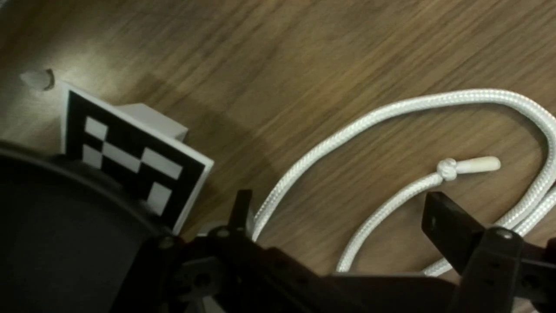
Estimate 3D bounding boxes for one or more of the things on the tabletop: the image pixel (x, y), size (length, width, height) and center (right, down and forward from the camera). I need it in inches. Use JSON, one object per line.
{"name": "black and white marker", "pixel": [137, 145], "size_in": [2.6, 1.9, 1.2], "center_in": [-2.6, 0.1, 5.9]}

